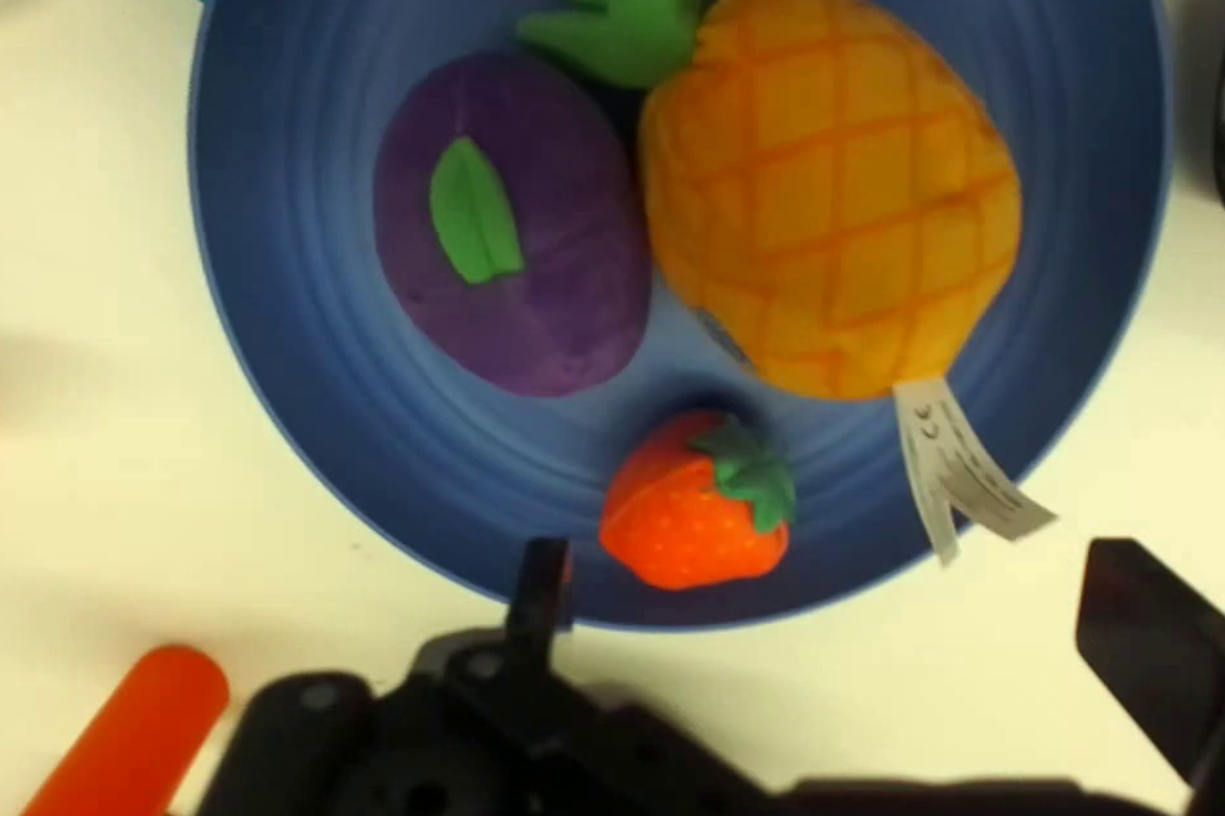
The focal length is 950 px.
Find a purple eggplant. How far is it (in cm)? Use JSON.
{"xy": [570, 255], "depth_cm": 21.8}
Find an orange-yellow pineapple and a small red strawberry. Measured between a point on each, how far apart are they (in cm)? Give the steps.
Orange-yellow pineapple: at (841, 217), depth ~ 19.6 cm
Small red strawberry: at (686, 525), depth ~ 26.0 cm
Gap across the image ~ 7.5 cm
Depth gap = 26.0 - 19.6 = 6.4 cm
Total distance = sqrt(gap across the image**2 + depth gap**2) = sqrt(7.5**2 + 6.4**2) = 9.9 cm
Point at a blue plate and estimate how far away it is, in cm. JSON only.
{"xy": [281, 371], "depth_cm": 27.2}
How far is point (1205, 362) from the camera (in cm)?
29.4
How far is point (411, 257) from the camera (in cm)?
21.9
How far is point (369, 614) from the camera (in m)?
0.333
